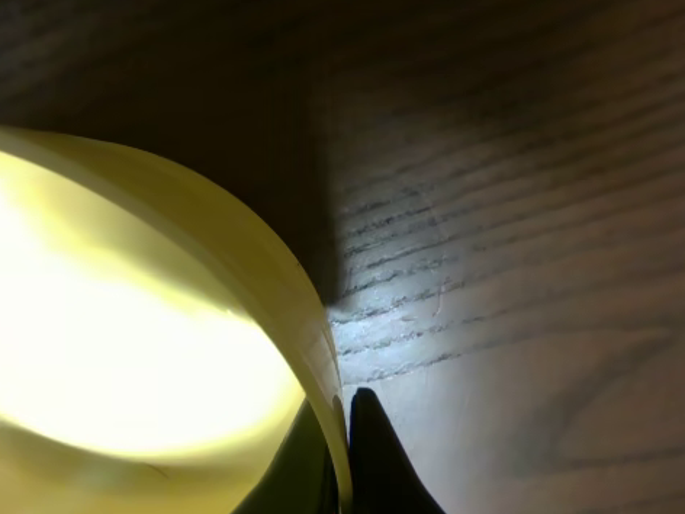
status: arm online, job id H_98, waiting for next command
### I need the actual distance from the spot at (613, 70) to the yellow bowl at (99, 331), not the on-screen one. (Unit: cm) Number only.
12.3

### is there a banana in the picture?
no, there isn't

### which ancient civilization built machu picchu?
the inca

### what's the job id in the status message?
H_98

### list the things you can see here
yellow bowl-like object, dark gripper tips, wooden surface

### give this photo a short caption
a shiny yellow rounded object seen up close beside dark gripper tips over brown wood.

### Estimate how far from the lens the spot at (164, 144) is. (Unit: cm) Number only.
9.1

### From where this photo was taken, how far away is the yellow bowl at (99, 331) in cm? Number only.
10.9

